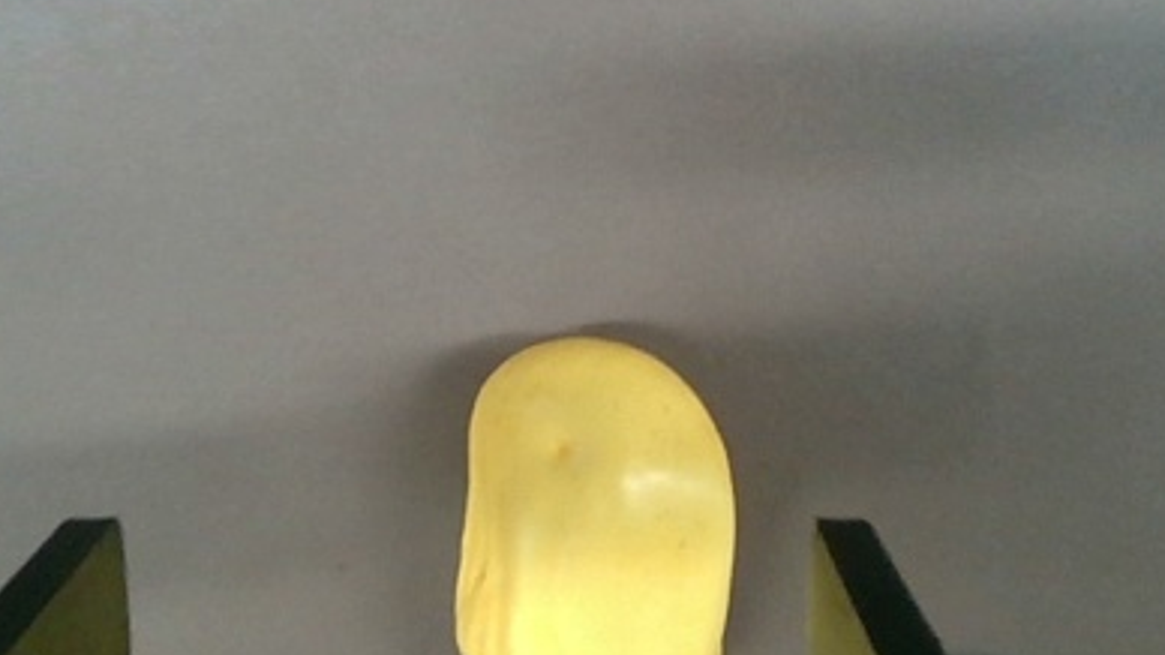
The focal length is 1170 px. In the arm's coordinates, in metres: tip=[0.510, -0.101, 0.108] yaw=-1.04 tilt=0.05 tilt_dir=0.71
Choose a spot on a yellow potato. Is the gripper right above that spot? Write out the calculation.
Yellow potato: pixel (599, 533)
Spot straight below the gripper: (497, 446)
Gap right in the picture: about 0.019 m
Gap up in the picture: about -0.015 m
Picture right, in the arm's axes = (cos(yaw), sin(yaw)) = (cos(-1.04), sin(-1.04)) = (0.506, -0.862)
Picture up, in the arm's axes = (-sin(yaw), cos(yaw)) = (0.862, 0.506)
Move = gap right * picture right + gap up * picture up = 0.019 * (0.506, -0.862) + (-0.015) * (0.862, 0.506) = (-0.003, -0.024) m
Target = tip + move = (0.510, -0.101) + (-0.003, -0.024) = (0.507, -0.125) m
Length of the move = sqrt((-0.003)^2 + (-0.024)^2) = 0.024 m
Lined up (within 0.02 m)? 0.024 >= 0.02, so no
